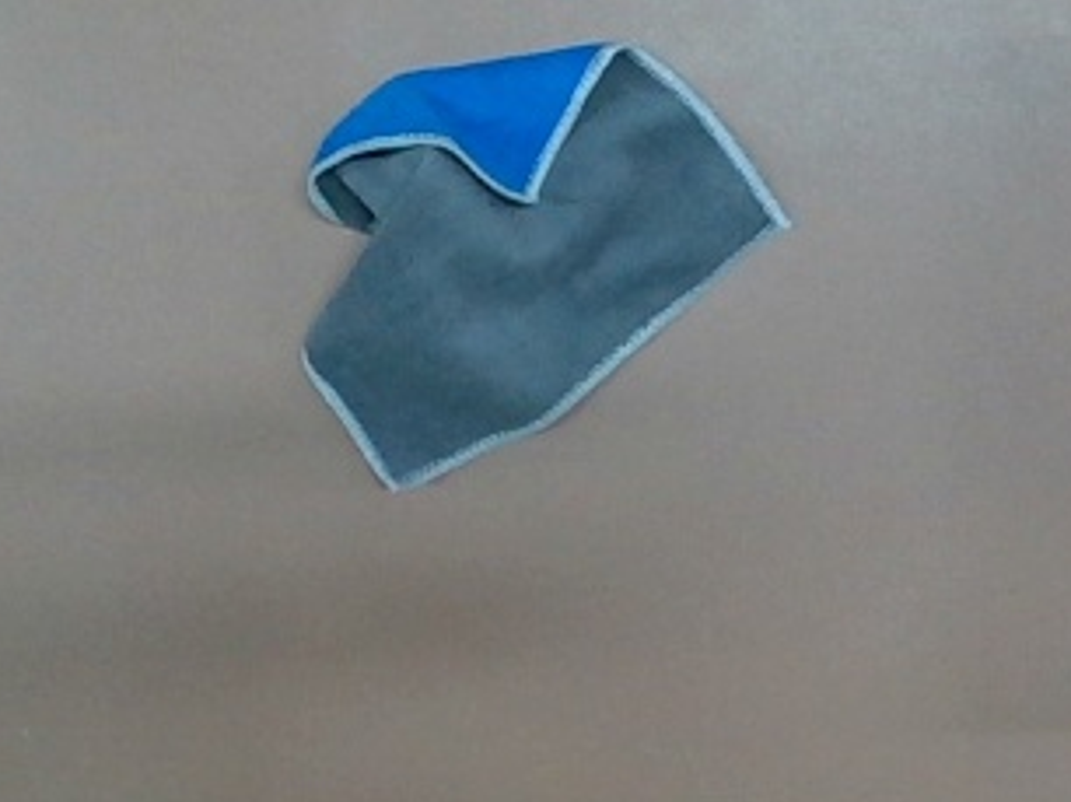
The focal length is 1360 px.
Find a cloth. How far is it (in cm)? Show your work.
Position in the image: (547, 201)
Edge pixels: (309, 373), (687, 89)
Apparent size = sqrt((687 - 309)^2 + (373 - 89)^2) = 473 px
Physical size ≈ 22.4 cm
Depth = focal length * physical size / apparent size = 1360 * 22.4 / 473 = 64.4 cm
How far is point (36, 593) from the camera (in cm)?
69.9
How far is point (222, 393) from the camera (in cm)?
67.2
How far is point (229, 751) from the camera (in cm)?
71.0
